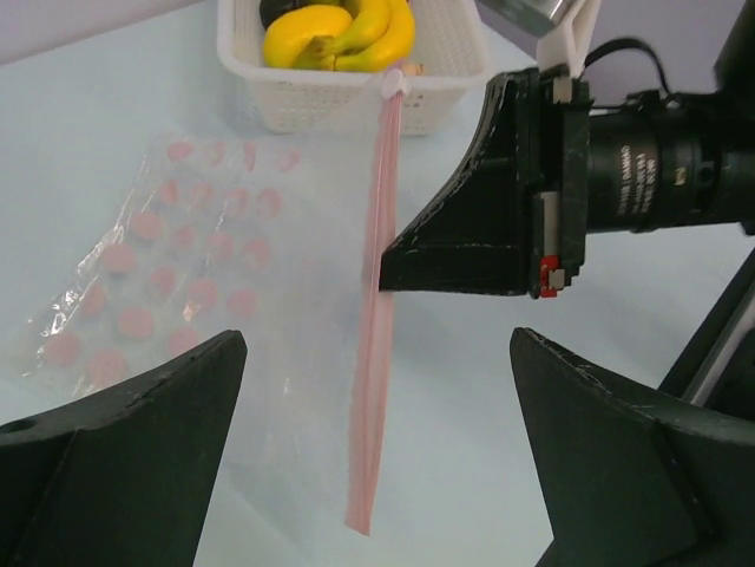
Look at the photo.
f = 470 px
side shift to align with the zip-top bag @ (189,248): left 7 in
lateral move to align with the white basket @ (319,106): left 2 in
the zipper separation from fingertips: 4 in
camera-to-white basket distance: 18 in
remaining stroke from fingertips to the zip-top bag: 8 in
